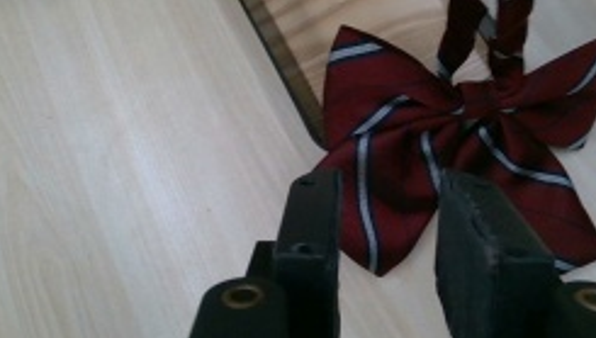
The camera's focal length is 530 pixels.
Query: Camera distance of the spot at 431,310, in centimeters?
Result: 24.9 centimeters
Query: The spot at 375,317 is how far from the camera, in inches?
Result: 10.0 inches
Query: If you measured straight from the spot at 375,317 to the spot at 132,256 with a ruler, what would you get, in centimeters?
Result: 12.8 centimeters
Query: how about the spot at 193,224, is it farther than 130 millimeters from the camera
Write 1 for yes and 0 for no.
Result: 1
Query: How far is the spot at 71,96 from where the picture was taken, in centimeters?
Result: 30.2 centimeters
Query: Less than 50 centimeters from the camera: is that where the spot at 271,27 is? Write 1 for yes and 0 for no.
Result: 1
